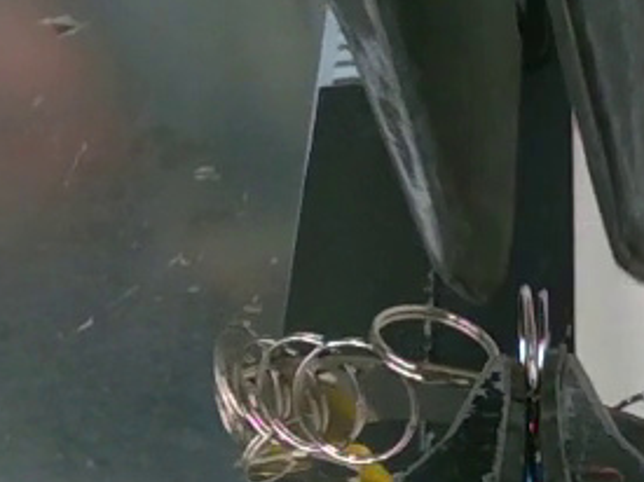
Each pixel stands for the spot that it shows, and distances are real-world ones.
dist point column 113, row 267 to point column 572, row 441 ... 41.1cm
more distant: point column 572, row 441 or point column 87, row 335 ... point column 87, row 335
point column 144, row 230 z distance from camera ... 50.3cm
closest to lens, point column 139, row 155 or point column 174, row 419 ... point column 174, row 419
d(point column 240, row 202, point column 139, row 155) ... 6.4cm
